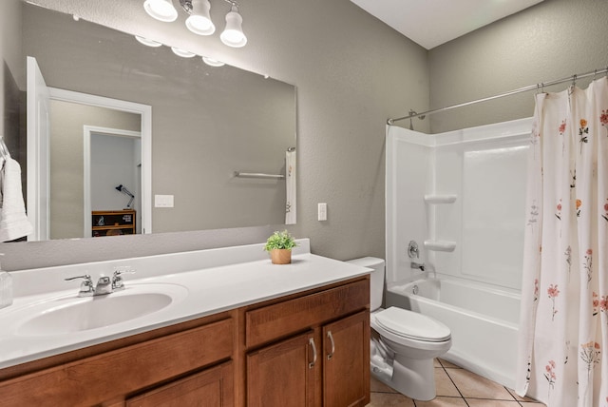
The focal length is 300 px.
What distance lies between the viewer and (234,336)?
1.07m

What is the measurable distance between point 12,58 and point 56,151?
36 centimetres

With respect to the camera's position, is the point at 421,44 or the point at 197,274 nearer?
the point at 197,274

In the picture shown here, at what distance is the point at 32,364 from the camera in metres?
0.73

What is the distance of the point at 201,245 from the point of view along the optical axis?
158 centimetres

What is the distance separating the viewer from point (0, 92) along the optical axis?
3.55 feet

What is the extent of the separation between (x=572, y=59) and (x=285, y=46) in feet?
6.81

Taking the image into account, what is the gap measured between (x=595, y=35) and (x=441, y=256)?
6.44ft

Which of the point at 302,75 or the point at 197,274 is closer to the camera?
the point at 197,274

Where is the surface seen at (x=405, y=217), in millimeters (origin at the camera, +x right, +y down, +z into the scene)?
(888, 121, 2623)

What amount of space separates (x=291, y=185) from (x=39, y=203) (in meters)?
1.21

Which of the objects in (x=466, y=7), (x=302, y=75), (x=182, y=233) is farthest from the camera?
(x=466, y=7)

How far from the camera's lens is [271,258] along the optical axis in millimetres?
1693

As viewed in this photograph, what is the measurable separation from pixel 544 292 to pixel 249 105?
6.68 feet

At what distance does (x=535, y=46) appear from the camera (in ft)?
7.65

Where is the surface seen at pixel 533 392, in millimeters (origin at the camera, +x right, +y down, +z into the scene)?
(1359, 1117, 1770)

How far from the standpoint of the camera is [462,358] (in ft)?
6.81

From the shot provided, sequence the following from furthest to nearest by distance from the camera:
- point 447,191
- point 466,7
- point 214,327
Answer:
point 447,191
point 466,7
point 214,327

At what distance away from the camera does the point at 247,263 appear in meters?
1.65

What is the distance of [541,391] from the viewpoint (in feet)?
5.71

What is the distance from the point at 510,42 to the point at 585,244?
180 cm

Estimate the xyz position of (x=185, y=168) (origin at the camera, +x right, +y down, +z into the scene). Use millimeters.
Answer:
(-601, -176, 1519)

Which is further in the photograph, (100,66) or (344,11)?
(344,11)
